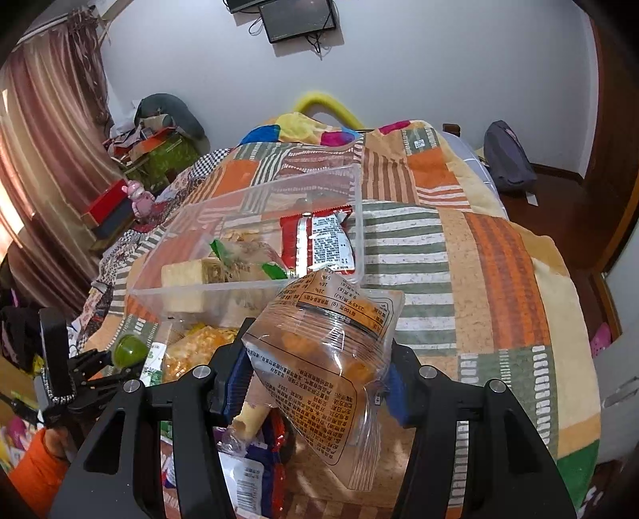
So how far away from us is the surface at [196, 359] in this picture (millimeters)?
139 millimeters
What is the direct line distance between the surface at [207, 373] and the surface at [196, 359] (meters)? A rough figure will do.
0.08 meters
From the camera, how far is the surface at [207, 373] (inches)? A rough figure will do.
3 inches
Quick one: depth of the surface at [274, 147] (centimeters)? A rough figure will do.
67 centimeters
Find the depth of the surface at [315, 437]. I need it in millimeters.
74 millimeters
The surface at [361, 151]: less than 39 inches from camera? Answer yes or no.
yes
